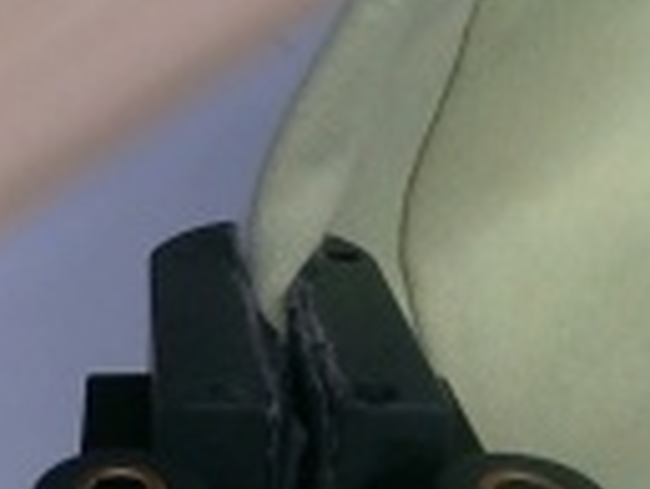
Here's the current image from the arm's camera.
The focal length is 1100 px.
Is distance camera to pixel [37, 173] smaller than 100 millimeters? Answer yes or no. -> no
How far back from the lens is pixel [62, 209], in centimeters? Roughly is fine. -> It's 25 centimeters away.
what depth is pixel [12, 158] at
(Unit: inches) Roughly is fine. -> Close to 11 inches.
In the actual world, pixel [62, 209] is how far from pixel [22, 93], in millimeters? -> Around 54 millimeters.
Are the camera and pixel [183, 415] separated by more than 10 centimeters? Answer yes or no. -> no
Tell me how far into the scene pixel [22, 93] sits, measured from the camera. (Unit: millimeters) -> It's 291 millimeters away.
